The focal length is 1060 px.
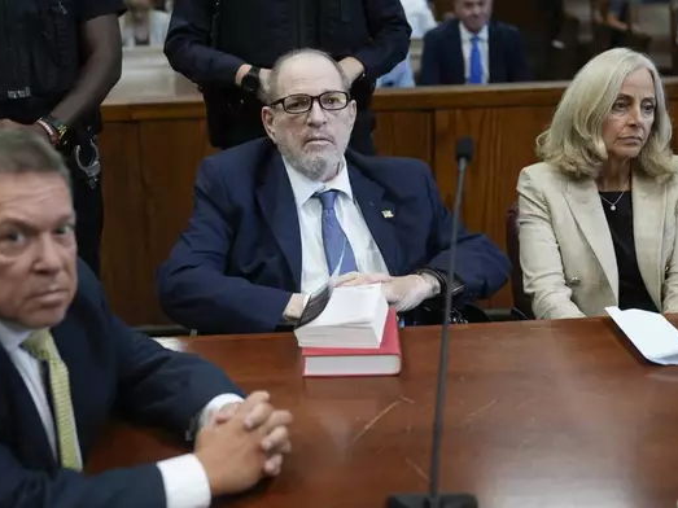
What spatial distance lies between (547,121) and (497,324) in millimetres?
2015

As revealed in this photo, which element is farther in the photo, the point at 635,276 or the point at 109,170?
the point at 109,170

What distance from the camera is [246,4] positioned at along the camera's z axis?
3.01 meters

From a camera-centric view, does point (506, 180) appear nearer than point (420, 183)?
No

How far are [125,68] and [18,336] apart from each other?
4.77 meters

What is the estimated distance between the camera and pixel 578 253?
2663 millimetres

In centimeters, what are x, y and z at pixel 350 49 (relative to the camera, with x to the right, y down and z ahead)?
(3, -59, 309)

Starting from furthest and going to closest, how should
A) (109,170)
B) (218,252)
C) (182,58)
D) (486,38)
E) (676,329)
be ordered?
(486,38), (109,170), (182,58), (218,252), (676,329)

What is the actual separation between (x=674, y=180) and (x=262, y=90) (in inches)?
42.7

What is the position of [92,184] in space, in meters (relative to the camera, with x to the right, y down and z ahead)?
(-0.66, -0.18, 2.82)

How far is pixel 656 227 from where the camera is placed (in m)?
2.68

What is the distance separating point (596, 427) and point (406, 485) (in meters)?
0.34

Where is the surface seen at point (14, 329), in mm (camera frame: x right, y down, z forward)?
(-429, 100, 1400)

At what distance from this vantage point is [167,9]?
7.26 metres

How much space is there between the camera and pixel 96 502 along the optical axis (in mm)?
1311

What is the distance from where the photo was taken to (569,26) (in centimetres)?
765

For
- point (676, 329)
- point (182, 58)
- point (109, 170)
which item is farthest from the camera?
point (109, 170)

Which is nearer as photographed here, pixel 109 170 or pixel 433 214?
pixel 433 214

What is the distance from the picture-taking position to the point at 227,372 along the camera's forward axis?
1.84m

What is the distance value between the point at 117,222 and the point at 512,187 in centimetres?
146

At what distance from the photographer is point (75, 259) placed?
4.74 ft

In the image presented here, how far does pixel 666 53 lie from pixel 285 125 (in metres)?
5.29

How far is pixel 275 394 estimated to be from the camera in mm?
1745
